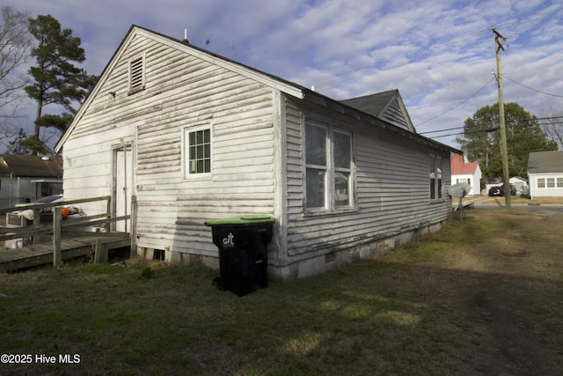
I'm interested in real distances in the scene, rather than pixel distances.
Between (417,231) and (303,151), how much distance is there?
6.90 metres

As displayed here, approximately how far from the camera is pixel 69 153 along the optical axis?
11148 mm

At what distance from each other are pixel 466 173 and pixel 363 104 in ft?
154

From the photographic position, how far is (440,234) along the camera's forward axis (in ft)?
40.8

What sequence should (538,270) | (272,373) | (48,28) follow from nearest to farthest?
(272,373), (538,270), (48,28)

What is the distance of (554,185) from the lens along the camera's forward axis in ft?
122

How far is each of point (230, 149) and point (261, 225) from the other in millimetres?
1887

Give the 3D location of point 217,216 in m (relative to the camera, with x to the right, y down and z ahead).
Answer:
(-1.24, 0.55, 6.98)

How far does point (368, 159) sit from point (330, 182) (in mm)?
1978

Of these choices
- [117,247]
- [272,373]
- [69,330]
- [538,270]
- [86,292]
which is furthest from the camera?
[117,247]

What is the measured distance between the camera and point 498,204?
29.6 meters

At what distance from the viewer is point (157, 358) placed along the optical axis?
3.39 m

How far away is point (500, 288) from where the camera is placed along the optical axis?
19.9 ft

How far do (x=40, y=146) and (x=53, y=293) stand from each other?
33.3 meters

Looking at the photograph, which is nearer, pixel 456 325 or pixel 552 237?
pixel 456 325

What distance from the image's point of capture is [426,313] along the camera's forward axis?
4.76 meters

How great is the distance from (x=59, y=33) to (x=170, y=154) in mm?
31358

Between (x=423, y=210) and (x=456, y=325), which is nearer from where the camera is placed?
(x=456, y=325)

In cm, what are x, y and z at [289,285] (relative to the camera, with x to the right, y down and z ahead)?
(14, 161, 592)

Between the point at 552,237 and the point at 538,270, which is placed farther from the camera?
the point at 552,237

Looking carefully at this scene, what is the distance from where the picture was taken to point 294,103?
6.41 metres

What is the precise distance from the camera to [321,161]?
722 centimetres

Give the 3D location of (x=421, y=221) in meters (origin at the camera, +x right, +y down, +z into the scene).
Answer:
(4.73, 1.13, 12.12)
